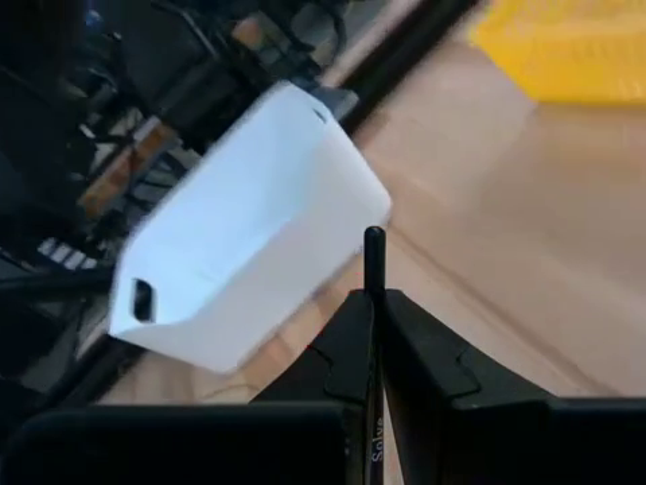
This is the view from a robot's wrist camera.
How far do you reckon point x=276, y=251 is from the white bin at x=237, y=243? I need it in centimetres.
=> 13.3 centimetres
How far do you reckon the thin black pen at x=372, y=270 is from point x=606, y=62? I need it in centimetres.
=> 17.3 centimetres
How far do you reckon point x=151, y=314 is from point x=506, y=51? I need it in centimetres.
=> 29.1 centimetres
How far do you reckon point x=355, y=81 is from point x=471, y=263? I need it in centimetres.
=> 26.9 centimetres
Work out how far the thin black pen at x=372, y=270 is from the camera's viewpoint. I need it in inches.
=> 4.2 inches
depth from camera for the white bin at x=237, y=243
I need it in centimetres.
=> 39.3 centimetres
